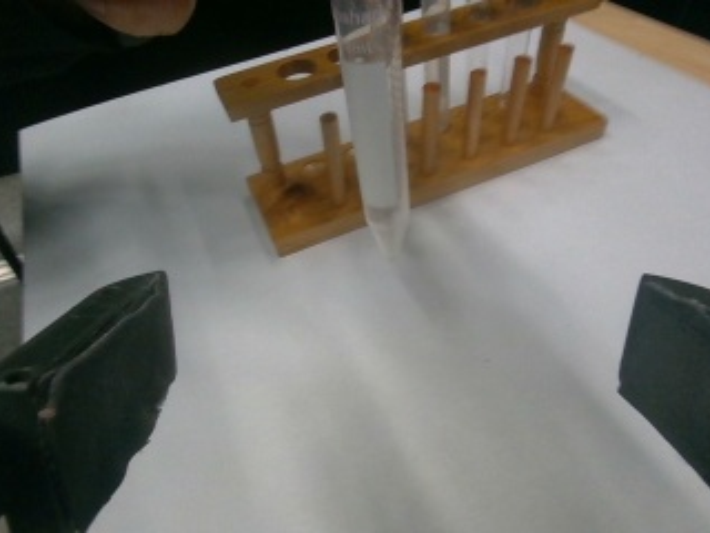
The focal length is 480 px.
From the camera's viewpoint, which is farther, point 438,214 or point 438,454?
point 438,214

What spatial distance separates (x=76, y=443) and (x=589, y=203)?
0.302 metres

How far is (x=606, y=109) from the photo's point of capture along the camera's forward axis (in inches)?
14.16

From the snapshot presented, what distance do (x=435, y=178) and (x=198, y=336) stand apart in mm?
169

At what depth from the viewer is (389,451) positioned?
207mm

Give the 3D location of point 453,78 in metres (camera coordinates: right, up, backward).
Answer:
(0.083, 0.157, -0.404)

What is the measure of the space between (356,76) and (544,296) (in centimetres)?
17.3

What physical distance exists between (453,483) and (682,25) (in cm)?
152.7

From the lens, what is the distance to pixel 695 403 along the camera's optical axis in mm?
73

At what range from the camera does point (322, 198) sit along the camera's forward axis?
0.298 metres

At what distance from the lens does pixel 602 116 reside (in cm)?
32.8

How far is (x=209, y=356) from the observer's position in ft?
0.811

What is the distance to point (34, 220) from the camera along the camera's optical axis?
1.095ft

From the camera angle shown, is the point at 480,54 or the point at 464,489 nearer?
the point at 464,489

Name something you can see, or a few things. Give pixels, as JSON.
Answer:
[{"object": "wooden rack", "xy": [411, 134]}]

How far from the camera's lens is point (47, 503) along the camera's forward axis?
5.9 centimetres

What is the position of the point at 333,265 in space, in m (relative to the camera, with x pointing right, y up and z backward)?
(-0.012, 0.001, -0.281)

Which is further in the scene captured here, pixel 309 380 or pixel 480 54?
pixel 480 54
